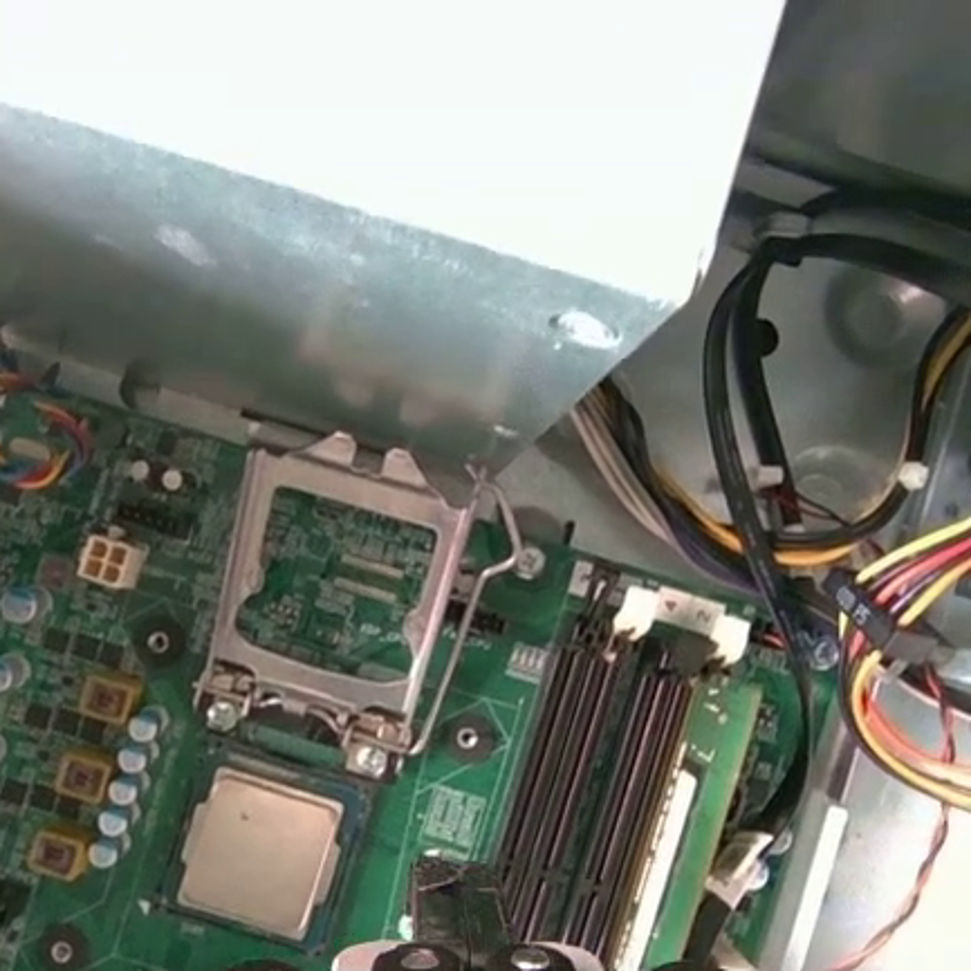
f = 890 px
If you covered the half of the photo that doesn't show the cpu, which half would stay visible, left or right?
left
Compared with the right side of the image, does the left side show less or more of the cpu?
more
